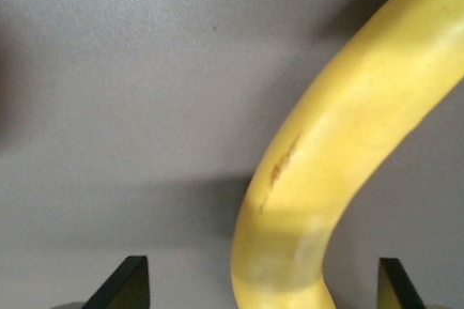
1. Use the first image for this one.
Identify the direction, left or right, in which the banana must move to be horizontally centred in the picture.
Left
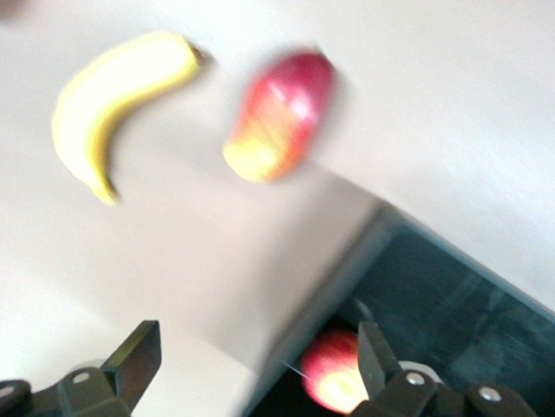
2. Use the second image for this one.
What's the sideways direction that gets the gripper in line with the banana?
Left
